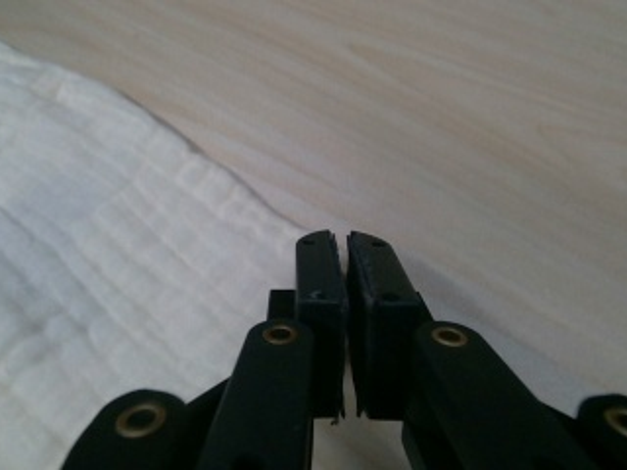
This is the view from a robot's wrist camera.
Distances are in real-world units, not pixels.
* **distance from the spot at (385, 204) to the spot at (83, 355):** 3.8 in
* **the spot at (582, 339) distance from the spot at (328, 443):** 2.7 in
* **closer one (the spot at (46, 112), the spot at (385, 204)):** the spot at (385, 204)
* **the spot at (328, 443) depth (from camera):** 4.1 in
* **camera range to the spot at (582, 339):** 4.3 in
